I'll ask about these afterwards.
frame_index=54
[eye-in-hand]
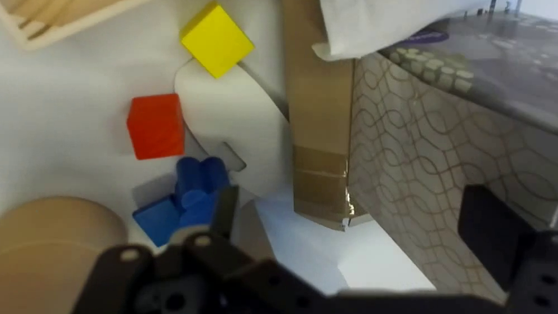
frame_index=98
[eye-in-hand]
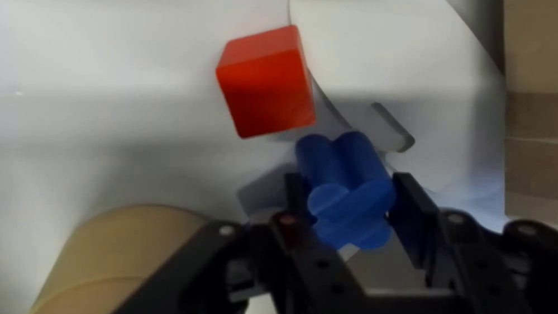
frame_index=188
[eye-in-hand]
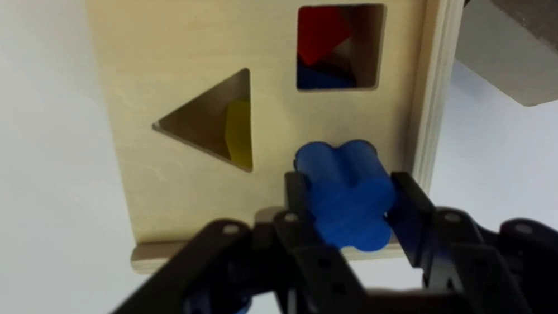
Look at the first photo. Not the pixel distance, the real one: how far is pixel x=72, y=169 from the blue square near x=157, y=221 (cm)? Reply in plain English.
A string stretched from pixel x=72, y=169 to the blue square near x=157, y=221 would measure 6.7 cm.
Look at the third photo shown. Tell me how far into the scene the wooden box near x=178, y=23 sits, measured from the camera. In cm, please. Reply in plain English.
The wooden box near x=178, y=23 lies at roughly 15.0 cm from the camera.
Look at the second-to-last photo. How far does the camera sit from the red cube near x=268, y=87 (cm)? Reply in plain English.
In camera coordinates, the red cube near x=268, y=87 has a depth of 13.7 cm.
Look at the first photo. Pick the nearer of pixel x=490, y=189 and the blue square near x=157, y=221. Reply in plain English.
When pixel x=490, y=189 and the blue square near x=157, y=221 are compared by distance to the camera, the closer is pixel x=490, y=189.
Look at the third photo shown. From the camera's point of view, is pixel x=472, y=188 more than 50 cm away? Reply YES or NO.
NO.
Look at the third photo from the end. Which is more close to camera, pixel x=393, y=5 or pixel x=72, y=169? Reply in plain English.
In the comparison between pixel x=393, y=5 and pixel x=72, y=169, the closer to the camera is pixel x=393, y=5.
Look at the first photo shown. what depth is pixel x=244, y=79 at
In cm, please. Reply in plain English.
In camera coordinates, pixel x=244, y=79 has a depth of 27.3 cm.
